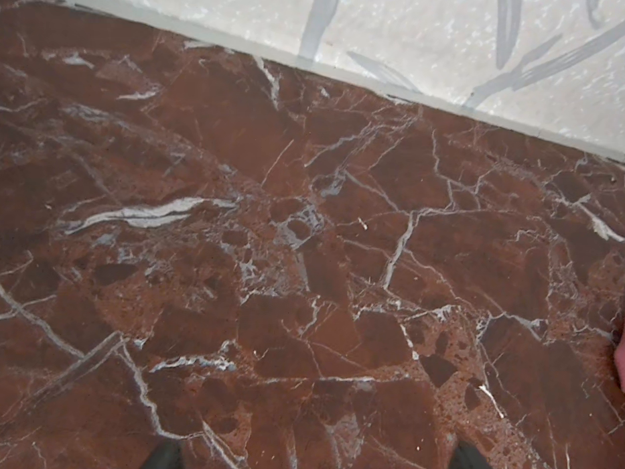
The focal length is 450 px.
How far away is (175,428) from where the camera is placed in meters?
0.295

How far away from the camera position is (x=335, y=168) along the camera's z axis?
41.8 cm

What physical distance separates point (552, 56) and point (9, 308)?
21.19 inches

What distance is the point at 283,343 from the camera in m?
0.337

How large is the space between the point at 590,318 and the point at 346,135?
0.284 meters

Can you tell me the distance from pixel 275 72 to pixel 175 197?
0.169 metres

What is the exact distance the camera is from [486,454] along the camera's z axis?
0.342 m

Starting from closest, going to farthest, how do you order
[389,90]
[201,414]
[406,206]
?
[201,414], [406,206], [389,90]

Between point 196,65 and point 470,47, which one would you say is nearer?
point 196,65

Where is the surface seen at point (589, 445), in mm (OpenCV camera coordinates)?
(226, 160, 368)

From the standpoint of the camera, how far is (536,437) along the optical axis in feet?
1.178

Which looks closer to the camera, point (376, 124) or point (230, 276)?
point (230, 276)

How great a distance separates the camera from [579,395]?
1.264ft

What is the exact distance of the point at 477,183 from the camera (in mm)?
459

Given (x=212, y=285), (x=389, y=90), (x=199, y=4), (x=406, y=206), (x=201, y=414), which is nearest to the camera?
(x=201, y=414)

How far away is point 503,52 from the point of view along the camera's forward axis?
18.65 inches

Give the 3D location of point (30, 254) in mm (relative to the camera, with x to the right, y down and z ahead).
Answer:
(-194, 12, 316)

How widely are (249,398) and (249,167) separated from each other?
7.02 inches

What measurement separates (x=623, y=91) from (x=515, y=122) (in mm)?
118

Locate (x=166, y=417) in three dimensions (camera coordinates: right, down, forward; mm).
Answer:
(-93, 109, 297)

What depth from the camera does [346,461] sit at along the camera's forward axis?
31.4cm

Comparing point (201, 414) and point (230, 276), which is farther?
point (230, 276)

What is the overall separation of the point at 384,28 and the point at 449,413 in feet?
1.144
